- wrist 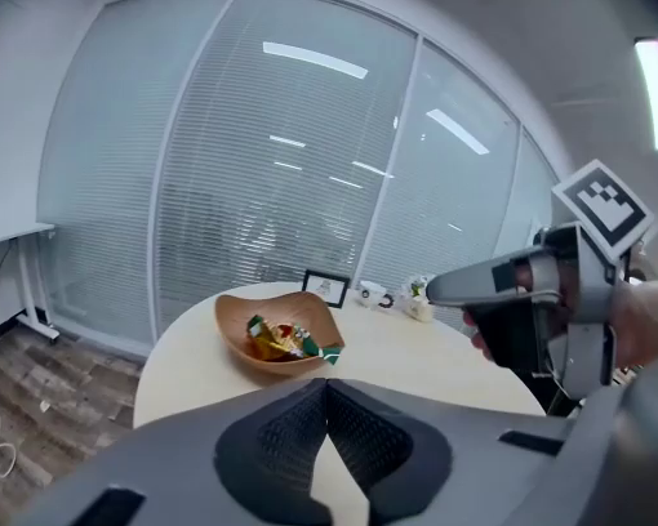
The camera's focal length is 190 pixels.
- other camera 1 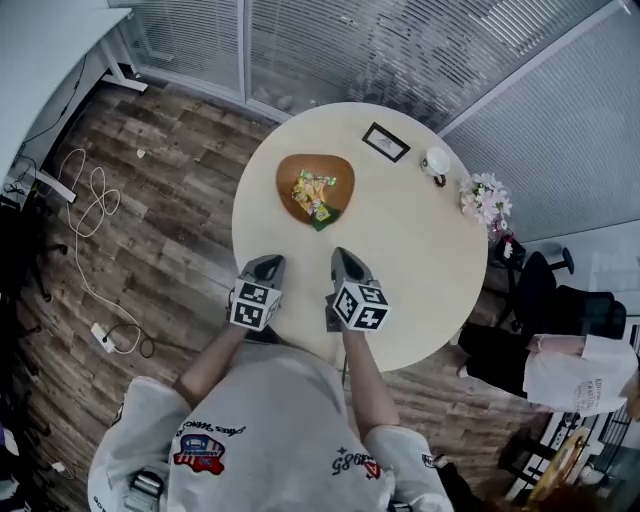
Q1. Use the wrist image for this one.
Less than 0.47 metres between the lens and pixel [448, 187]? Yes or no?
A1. no

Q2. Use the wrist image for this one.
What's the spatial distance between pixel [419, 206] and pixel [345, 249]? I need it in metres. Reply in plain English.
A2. Between pixel [419, 206] and pixel [345, 249], the distance is 0.498 metres.

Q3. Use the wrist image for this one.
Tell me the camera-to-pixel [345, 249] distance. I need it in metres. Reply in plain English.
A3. The camera sees pixel [345, 249] at a depth of 1.030 metres.

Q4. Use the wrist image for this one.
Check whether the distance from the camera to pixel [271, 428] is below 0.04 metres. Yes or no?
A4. no

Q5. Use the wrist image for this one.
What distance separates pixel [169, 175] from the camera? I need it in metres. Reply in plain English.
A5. Pixel [169, 175] lies at roughly 0.748 metres from the camera.

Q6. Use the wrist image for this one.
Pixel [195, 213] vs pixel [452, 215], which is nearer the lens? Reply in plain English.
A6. Of pixel [452, 215] and pixel [195, 213], the one nearer the lens is pixel [195, 213].

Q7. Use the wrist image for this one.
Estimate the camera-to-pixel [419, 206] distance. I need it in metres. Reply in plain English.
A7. Measured from the camera, pixel [419, 206] is 1.046 metres away.

